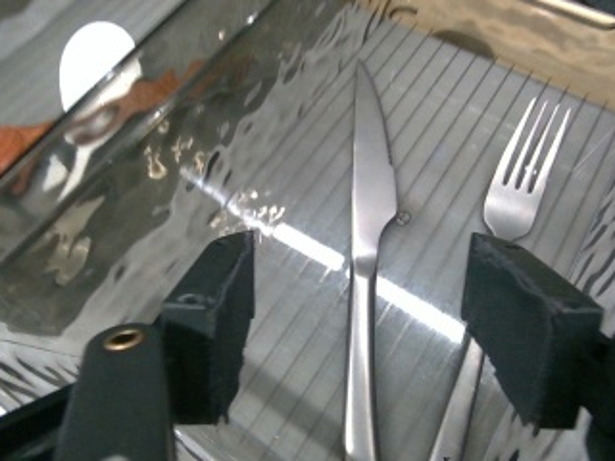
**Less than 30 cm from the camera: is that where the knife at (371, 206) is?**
Yes.

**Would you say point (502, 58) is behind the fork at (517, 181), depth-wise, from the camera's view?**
Yes.

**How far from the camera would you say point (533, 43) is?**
21.7 cm.

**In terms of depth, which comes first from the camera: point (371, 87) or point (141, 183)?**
Point (141, 183).

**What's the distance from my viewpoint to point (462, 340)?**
17.1 cm.

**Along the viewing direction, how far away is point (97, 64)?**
22.0 cm.

